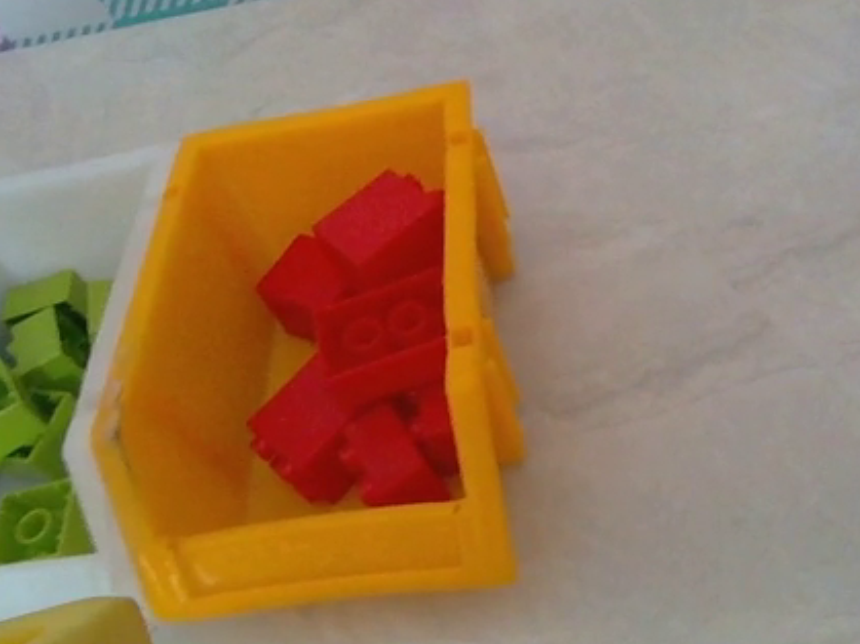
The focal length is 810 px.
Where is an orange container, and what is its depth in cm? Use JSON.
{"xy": [222, 540], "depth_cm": 24.6}
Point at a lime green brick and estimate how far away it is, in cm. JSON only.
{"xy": [58, 290], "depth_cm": 35.4}
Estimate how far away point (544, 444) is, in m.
0.301
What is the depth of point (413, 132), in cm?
30.7
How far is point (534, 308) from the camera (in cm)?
33.9
